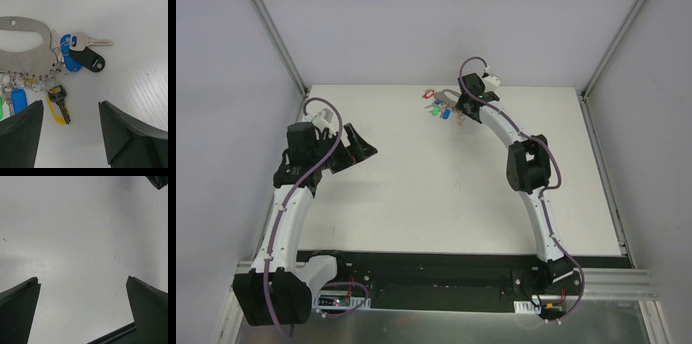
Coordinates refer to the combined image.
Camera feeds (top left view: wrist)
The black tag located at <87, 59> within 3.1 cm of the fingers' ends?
Nope.
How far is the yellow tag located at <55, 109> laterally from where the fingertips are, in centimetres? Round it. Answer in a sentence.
Compared with the fingertips, the yellow tag located at <55, 109> sits off to the side by 2 cm to the left.
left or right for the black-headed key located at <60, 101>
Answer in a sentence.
For alignment with the black-headed key located at <60, 101>, the direction of travel is left.
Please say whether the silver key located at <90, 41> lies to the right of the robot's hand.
Yep.
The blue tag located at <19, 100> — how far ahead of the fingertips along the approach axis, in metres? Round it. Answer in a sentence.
Along where the gripper points, the separation between its tips and the blue tag located at <19, 100> is 0.04 m.
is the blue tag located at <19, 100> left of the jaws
Yep.
